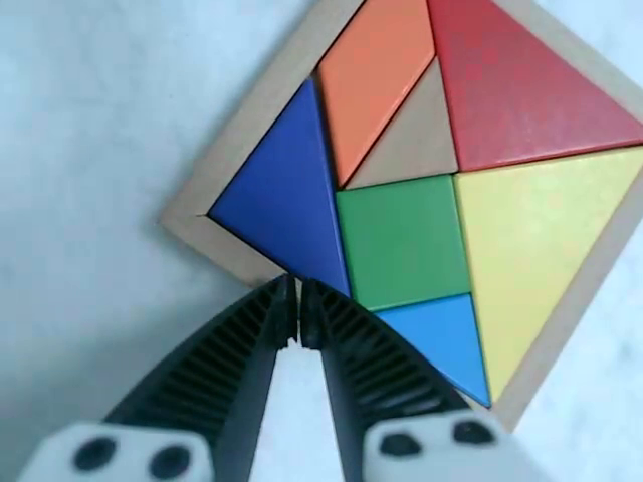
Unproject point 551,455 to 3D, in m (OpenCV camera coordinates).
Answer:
(0.066, 0.065, 0.138)

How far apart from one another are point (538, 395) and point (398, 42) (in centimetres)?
11.3

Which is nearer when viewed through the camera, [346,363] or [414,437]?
[414,437]

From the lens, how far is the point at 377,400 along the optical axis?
0.086 m

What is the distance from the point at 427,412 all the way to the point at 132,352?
0.082 meters

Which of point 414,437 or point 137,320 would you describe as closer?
point 414,437

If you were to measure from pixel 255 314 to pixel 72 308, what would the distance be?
5.2cm

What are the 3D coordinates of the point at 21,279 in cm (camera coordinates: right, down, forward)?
(-8.2, 1.0, 12.0)

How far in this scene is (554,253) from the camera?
0.134 m

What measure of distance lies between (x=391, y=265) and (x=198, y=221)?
0.055 m

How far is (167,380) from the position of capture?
0.088 m

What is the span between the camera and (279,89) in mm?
128

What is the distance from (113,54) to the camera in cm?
12.6

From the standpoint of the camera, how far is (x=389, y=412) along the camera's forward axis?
0.274 ft

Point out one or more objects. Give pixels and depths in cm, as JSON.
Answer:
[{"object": "dark blue triangle", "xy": [286, 201], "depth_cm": 12.8}, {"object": "tray", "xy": [252, 132], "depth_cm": 12.7}]

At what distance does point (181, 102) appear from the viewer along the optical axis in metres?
0.128

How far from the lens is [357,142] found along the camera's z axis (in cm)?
12.9
